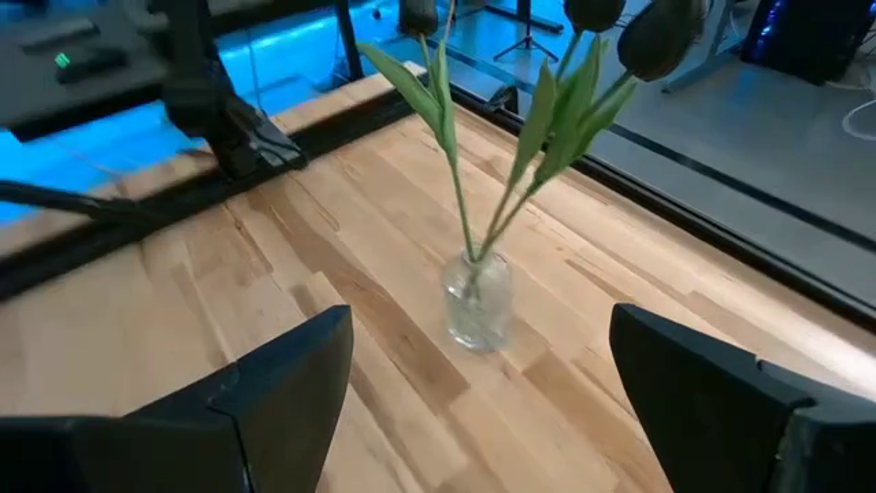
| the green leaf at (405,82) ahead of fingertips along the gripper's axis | 26.0 cm |
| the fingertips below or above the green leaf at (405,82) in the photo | below |
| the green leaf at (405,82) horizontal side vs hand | left |
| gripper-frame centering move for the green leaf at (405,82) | left 4.2 cm, up 5.4 cm |
